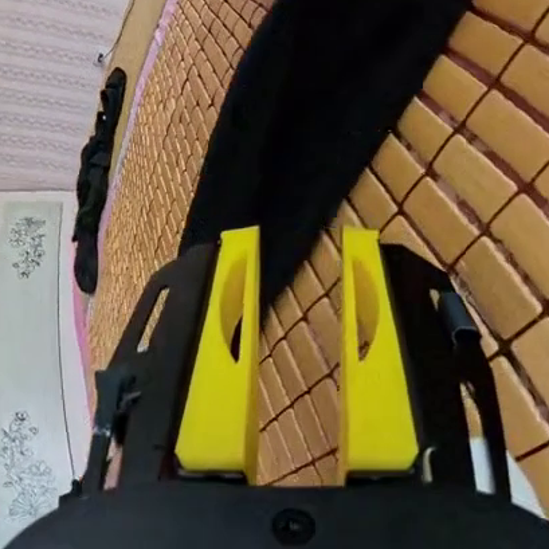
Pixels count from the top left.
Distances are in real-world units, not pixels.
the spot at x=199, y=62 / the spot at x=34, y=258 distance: 145 cm
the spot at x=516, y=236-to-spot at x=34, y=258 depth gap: 134 cm
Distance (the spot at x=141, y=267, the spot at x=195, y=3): 39 cm
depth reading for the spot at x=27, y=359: 120 cm
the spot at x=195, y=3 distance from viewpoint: 42 cm
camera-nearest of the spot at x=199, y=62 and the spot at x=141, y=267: The spot at x=199, y=62
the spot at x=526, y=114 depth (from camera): 10 cm
